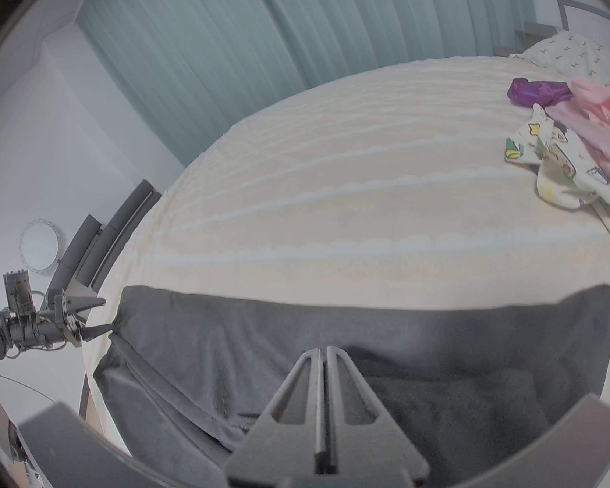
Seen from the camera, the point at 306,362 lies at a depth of 74 millimeters.
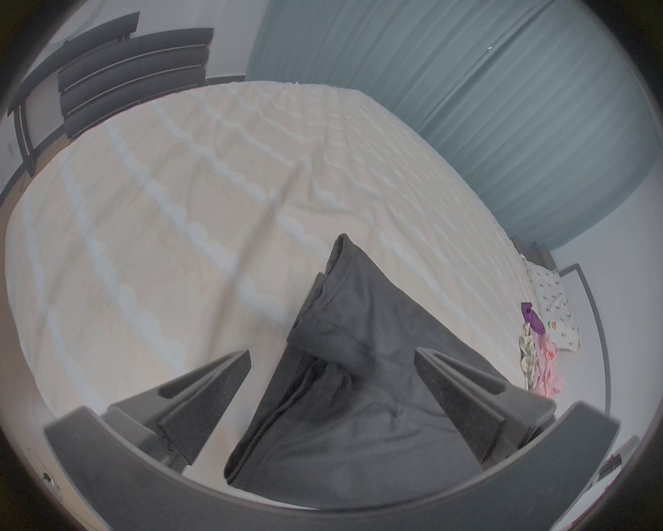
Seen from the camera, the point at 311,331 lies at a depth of 135 millimeters.
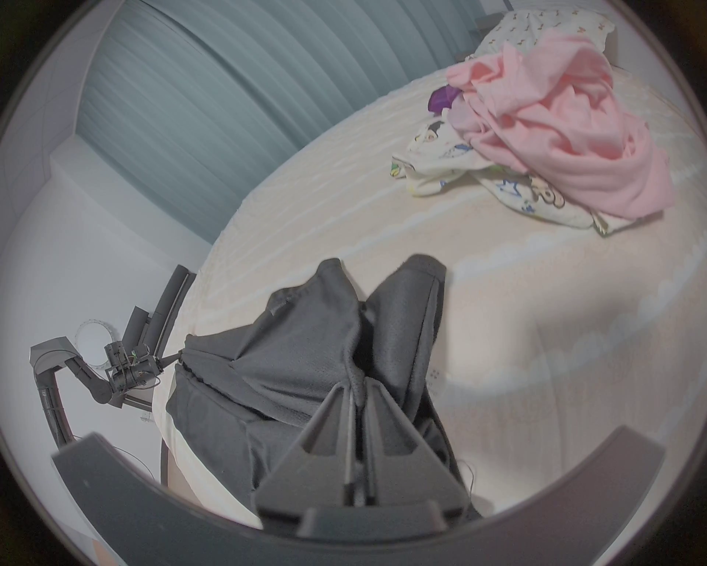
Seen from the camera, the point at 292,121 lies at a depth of 1062 millimeters.
